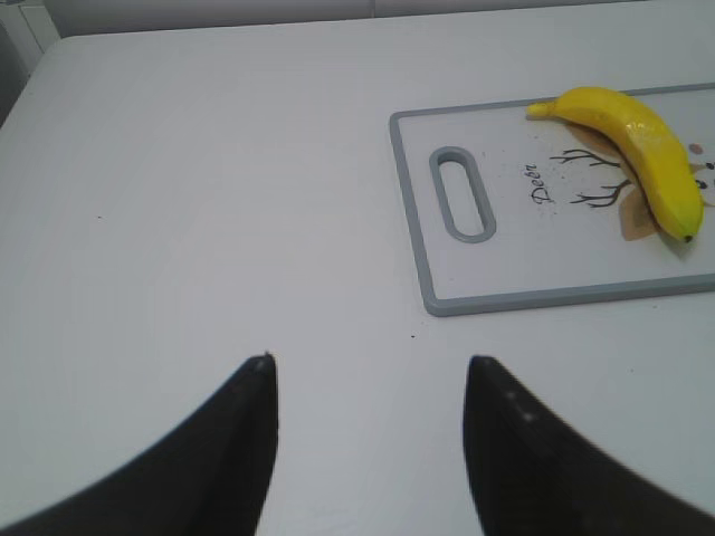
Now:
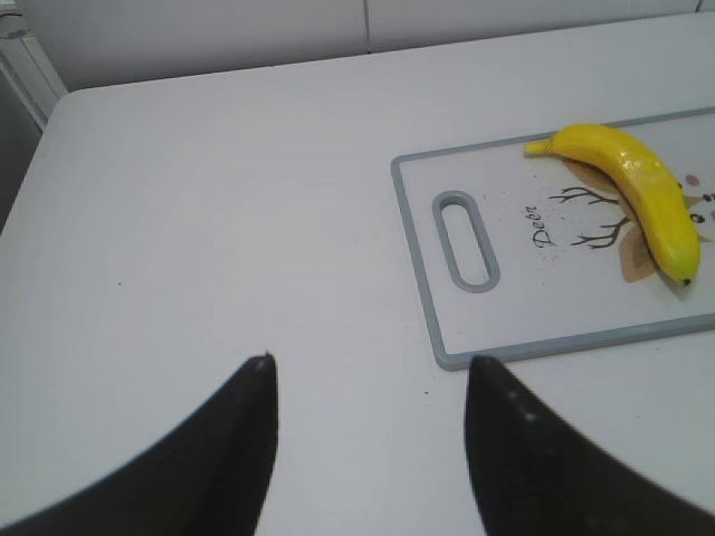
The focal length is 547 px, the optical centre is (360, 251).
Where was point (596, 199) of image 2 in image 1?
[597, 161]
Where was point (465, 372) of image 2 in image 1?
[455, 320]
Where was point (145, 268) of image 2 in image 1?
[126, 205]
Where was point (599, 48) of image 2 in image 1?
[604, 25]
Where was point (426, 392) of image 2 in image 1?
[413, 337]
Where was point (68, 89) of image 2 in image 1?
[61, 35]
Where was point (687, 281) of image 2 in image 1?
[689, 239]
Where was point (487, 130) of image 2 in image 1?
[489, 93]
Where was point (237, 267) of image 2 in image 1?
[223, 209]
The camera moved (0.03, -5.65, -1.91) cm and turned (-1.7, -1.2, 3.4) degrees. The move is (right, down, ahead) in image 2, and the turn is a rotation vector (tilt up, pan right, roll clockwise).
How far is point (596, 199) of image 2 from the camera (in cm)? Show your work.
In image 1: (597, 161)
Lens distortion: small
Without the rotation = (597, 161) rotated by (1.7, 1.2, -3.4) degrees = (606, 129)
Parallax in y = 129 - 199 = -70 px
Pixels from centre = 129 - 251 = -122 px
Depth = (focal length * move down - pixels from centre * move ahead) / parallax = (547 * (-5.65) - (-122) * (-1.91)) / (-70) = (-3090.55 - 233.02) / (-70) = -3323.57 / (-70) = 47.5 cm
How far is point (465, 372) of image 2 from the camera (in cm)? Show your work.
In image 1: (455, 320)
Lens distortion: small
Without the rotation = (455, 320) rotated by (1.7, 1.2, -3.4) degrees = (470, 298)
Parallax in y = 298 - 372 = -74 px
Pixels from centre = 298 - 251 = 47 px
Depth = (focal length * move down - pixels from centre * move ahead) / parallax = (547 * (-5.65) - 47 * (-1.91)) / (-74) = (-3090.55 - (-89.77)) / (-74) = -3000.78 / (-74) = 40.6 cm
